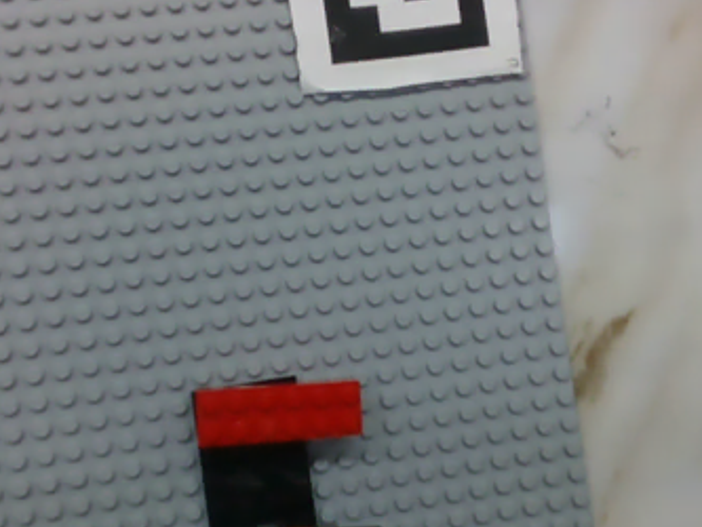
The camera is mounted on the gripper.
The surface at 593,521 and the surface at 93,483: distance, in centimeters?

15.6 centimeters

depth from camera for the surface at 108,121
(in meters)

0.281 meters

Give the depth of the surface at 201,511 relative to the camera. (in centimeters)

28.4 centimeters

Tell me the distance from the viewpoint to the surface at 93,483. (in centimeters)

27.8 centimeters

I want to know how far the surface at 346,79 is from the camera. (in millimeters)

293 millimeters

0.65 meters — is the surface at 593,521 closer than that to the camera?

Yes

